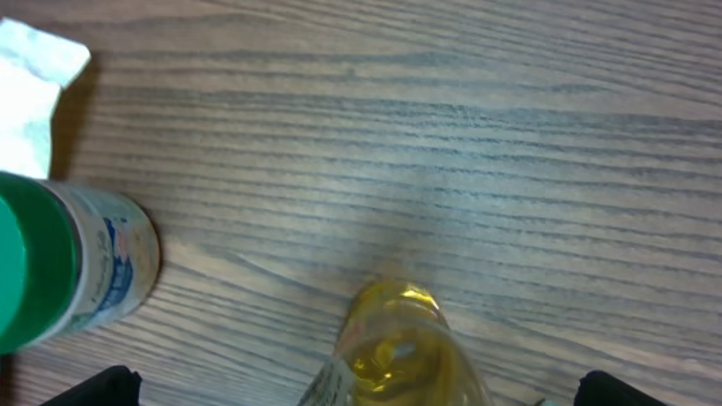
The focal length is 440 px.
**Looking at this photo's reflection in a mirror, which side of the picture is the ribbed green lid on, right or left?
[A] left [B] right**
B

**As seen from the camera, a string stretched from the ribbed green lid to the gripper would run in which direction, left or right?
[A] right [B] left**
A

